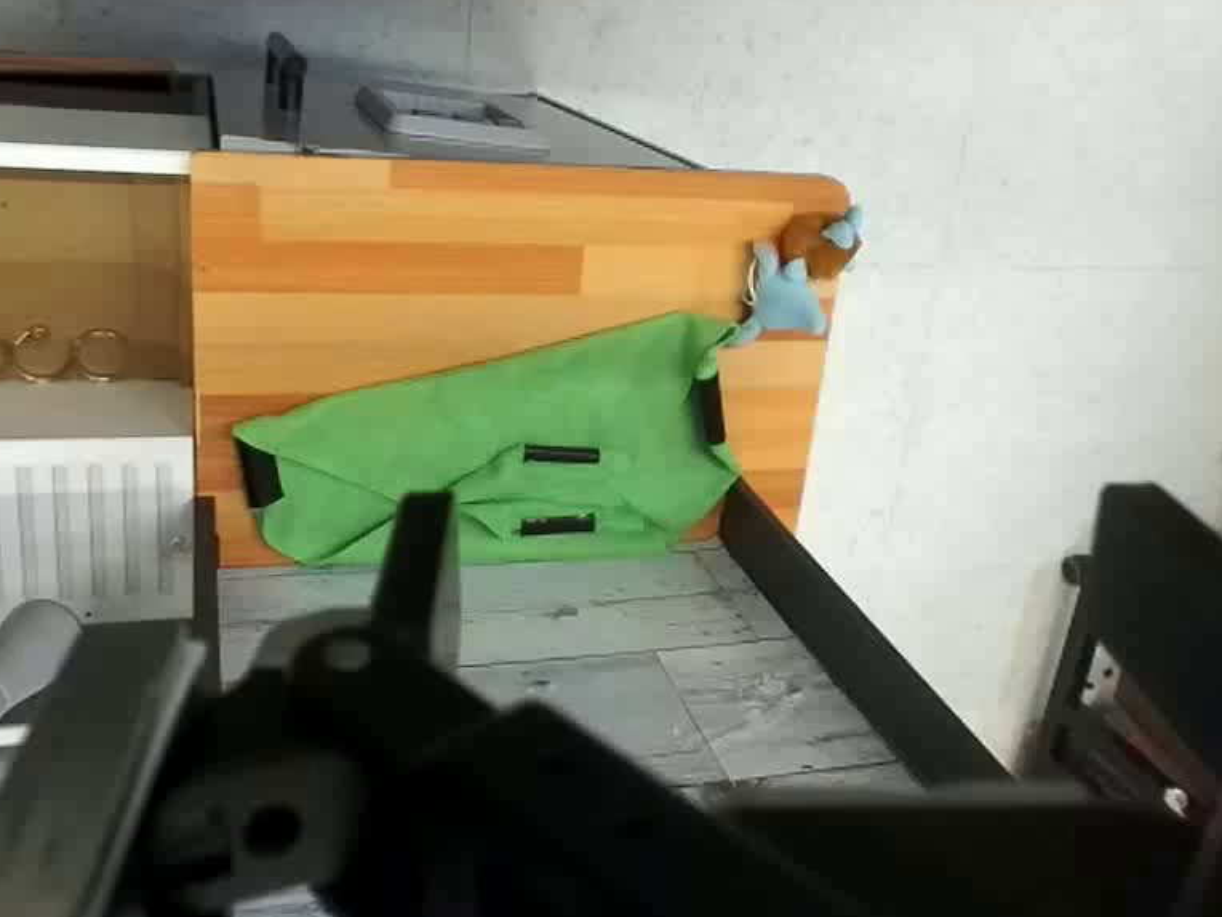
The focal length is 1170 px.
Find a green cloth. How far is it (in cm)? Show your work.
Position in the image: (429, 432)
Edge pixels: (261, 530), (699, 424)
Apparent span = sqrt((699 - 261)**2 + (530 - 424)**2) = 451 px
Real span ~ 26.6 cm
Depth = focal length * real span / apparent span = 1170 * 26.6 / 451 = 69.0 cm
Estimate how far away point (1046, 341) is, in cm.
145.0
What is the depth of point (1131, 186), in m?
1.40
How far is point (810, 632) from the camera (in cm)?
65.7
